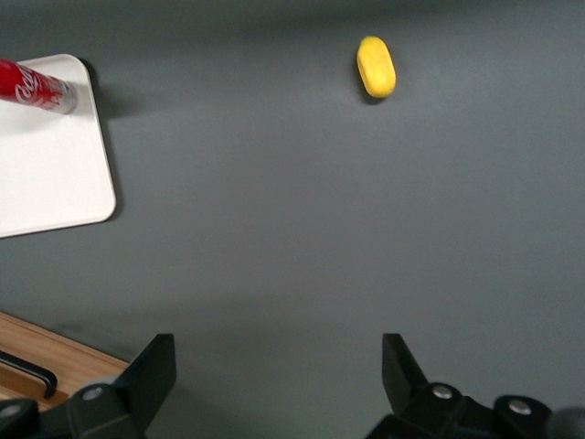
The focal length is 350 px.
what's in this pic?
A wrist camera view of a grey surface with a yellow oblong object, a red Coca-Cola can on a white tray, a wooden item with a black handle, and black gripper jaws.

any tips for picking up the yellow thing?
Close the jaws gently across its narrow sides so it doesn't get squashed or slip out.

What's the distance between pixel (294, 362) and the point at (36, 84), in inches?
Approximately 22.6 inches

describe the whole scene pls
A plain grey surface takes up most of the view, with a small yellow oblong object near the top. On the left, a red Coca-Cola can lies on a white tray with rounded corners, and below that is part of a wooden item with a black handle. Two black gripper jaws reach in from the bottom edge.

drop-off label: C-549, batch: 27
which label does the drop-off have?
The drop-off label is C-549.

